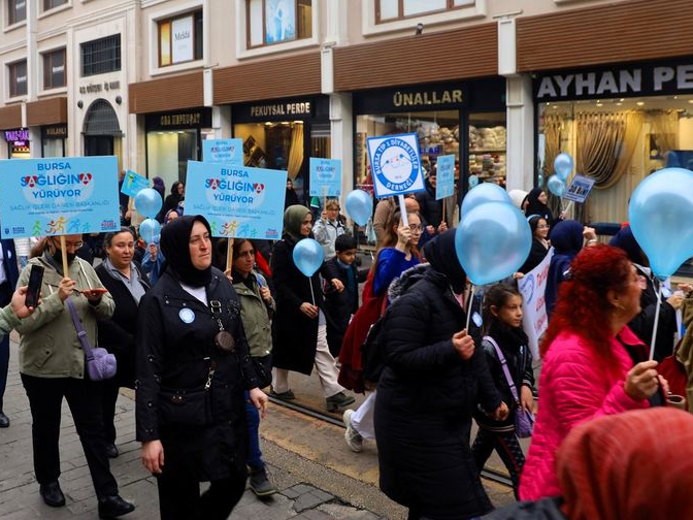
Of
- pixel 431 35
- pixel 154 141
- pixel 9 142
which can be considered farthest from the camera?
pixel 9 142

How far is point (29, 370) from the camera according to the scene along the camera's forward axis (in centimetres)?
464

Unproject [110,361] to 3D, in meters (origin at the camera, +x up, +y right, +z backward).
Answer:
(-0.62, -1.44, -4.71)

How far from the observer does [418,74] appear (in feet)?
53.3

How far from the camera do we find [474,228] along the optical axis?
3453 millimetres

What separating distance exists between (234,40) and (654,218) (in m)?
18.8

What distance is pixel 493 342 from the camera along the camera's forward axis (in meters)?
4.46

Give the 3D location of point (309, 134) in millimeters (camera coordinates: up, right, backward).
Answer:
(3153, -924, -19650)

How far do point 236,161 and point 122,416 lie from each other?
16.6 ft

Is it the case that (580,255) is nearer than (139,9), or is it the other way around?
(580,255)

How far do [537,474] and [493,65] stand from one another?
514 inches

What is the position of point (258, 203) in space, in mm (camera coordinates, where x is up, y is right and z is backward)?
(416, -653, -5764)

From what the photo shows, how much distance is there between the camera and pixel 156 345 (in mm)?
3588

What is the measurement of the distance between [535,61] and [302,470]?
1084cm

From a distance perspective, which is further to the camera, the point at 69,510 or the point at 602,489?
the point at 69,510

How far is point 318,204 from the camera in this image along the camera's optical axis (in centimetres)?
1671

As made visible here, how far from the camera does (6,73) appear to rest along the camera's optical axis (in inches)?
1257

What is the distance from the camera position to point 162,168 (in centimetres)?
2479

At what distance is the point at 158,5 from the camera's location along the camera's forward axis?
77.1 feet

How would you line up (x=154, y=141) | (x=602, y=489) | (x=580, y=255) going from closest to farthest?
(x=602, y=489)
(x=580, y=255)
(x=154, y=141)

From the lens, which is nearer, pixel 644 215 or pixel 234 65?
pixel 644 215

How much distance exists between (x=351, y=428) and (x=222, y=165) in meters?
2.13

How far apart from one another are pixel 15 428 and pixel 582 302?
497 centimetres
